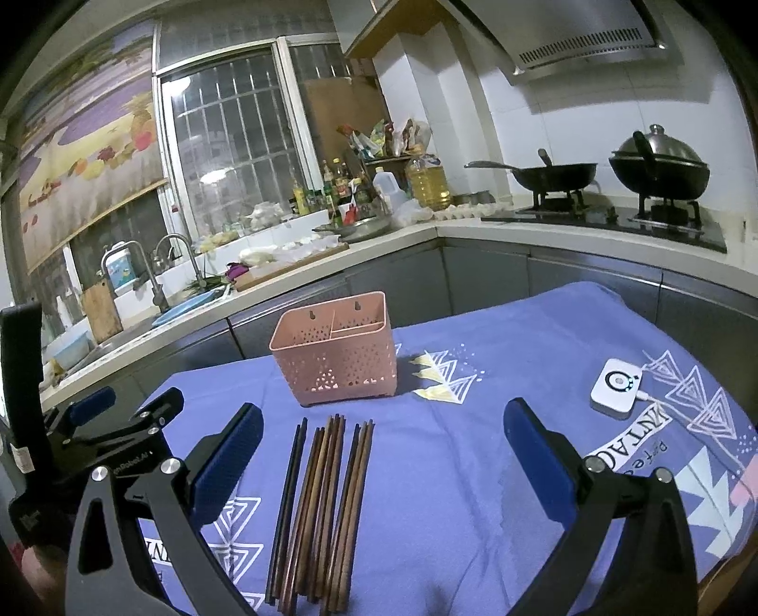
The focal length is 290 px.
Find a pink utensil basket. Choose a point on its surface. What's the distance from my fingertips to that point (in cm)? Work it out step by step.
Where the fingertips would meet: at (385, 404), depth ~ 12.9 cm
Pink utensil basket: at (332, 349), depth ~ 36.3 cm
Forward = object depth - fingertip depth = 36.3 - 12.9 = 23.4 cm
Right of the fingertips ~ -6.4 cm
Down from the fingertips ~ -0.4 cm
Straight-line distance = sqrt(forward**2 + right**2 + down**2) = sqrt(23.4**2 + (-6.4)**2 + (-0.4)**2) = 24.3 cm
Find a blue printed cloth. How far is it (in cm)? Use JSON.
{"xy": [456, 533], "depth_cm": 20.0}
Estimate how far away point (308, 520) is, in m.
0.239
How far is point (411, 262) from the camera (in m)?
0.959
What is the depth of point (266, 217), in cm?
118.3
